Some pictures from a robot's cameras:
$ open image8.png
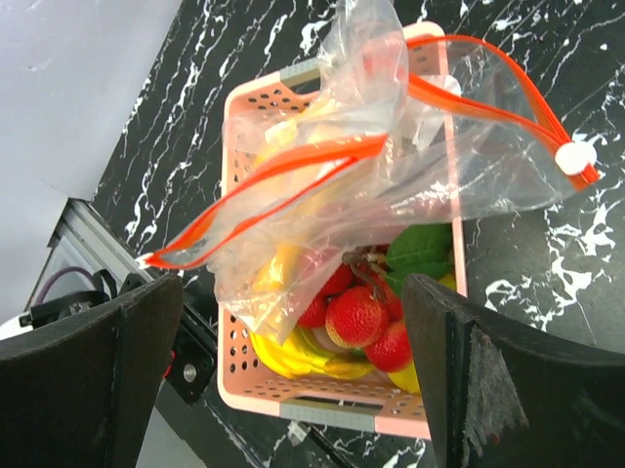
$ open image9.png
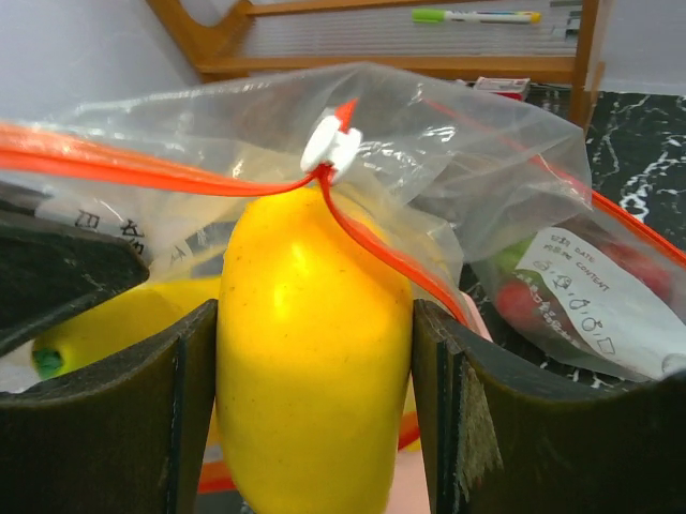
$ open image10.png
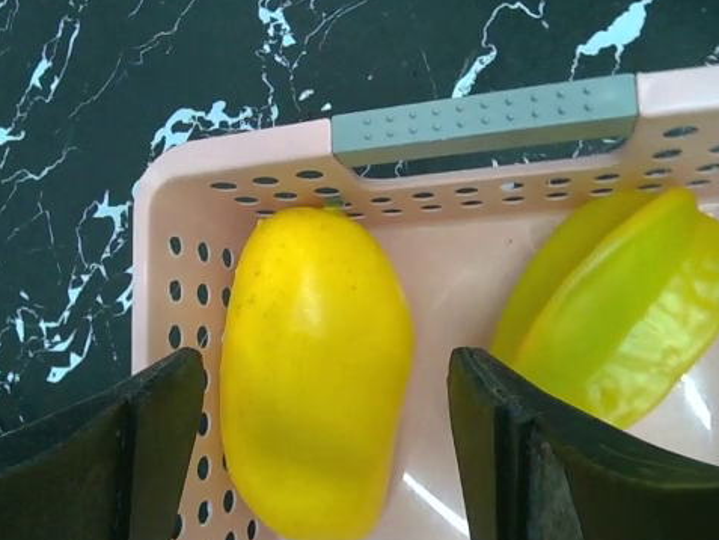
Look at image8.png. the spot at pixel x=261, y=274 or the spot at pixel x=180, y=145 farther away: spot at pixel x=180, y=145
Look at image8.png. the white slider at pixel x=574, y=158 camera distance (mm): 191
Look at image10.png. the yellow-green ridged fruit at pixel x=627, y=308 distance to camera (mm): 169
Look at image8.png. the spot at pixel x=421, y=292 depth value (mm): 128
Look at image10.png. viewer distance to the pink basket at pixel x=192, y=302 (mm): 200
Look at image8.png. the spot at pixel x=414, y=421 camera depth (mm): 250
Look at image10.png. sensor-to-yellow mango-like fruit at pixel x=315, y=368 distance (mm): 181
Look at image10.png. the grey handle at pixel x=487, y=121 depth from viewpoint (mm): 152
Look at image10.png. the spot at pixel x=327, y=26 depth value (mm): 263
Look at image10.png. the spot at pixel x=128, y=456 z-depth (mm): 94
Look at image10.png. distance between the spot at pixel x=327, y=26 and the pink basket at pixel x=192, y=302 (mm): 140
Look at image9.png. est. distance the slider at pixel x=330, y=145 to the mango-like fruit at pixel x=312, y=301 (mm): 41
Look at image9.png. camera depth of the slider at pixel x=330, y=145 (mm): 107
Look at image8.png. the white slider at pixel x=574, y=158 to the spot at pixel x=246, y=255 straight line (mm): 179
